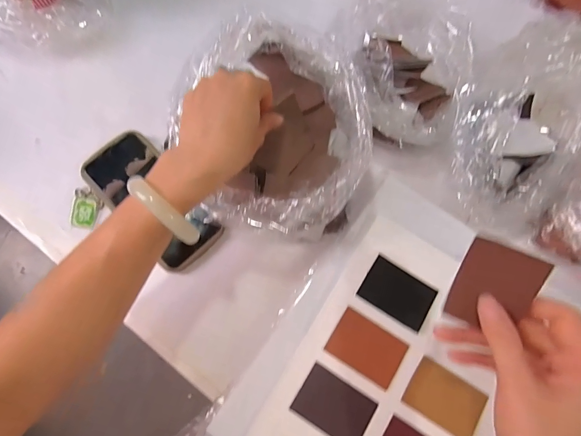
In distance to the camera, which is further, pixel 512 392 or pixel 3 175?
pixel 3 175

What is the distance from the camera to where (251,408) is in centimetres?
30.4

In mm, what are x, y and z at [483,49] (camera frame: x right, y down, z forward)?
(208, -181, 400)

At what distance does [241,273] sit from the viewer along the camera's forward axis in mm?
367

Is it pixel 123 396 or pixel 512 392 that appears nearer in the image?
pixel 512 392

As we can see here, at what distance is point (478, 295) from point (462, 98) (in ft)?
0.709

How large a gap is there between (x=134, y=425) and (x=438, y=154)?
43.09 inches

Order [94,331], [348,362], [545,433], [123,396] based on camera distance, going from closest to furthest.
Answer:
[545,433], [94,331], [348,362], [123,396]

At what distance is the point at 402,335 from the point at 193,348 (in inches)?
8.06

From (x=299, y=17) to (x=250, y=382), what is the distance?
0.524 meters

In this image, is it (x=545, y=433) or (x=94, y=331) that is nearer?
(x=545, y=433)

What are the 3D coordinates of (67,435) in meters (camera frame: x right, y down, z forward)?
(-0.639, 0.622, 0.939)

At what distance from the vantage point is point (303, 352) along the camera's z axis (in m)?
0.322

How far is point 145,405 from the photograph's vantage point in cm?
99.9

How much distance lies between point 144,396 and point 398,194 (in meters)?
1.008

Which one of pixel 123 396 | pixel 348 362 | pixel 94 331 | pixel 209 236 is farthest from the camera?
pixel 123 396

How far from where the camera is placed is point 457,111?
1.232 feet

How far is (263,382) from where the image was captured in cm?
31.3

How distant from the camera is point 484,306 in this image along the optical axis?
259mm

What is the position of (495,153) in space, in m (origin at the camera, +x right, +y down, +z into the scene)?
(0.203, -0.064, 0.366)

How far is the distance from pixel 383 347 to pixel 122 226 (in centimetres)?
25.5

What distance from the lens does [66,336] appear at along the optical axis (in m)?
0.237

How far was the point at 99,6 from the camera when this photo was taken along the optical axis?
0.451 metres
